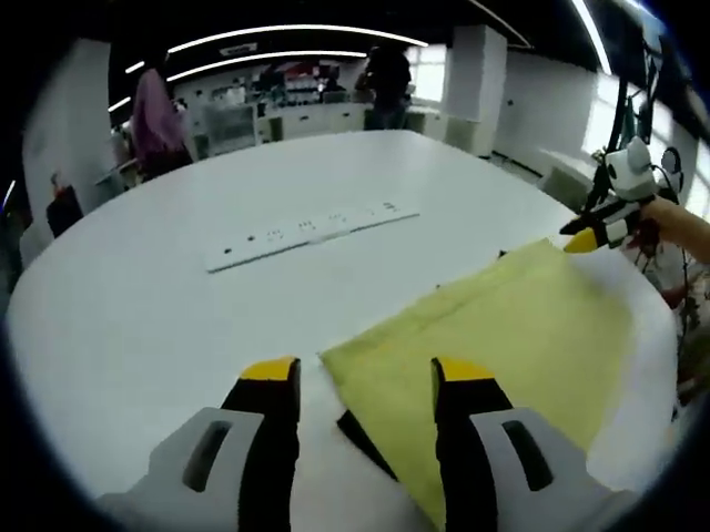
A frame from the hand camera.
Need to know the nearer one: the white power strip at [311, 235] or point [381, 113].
white power strip at [311, 235]
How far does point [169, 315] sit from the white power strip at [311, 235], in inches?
7.6
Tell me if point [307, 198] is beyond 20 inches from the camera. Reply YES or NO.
NO
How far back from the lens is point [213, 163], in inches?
21.4
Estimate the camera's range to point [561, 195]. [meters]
1.619
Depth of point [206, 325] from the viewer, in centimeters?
17.6
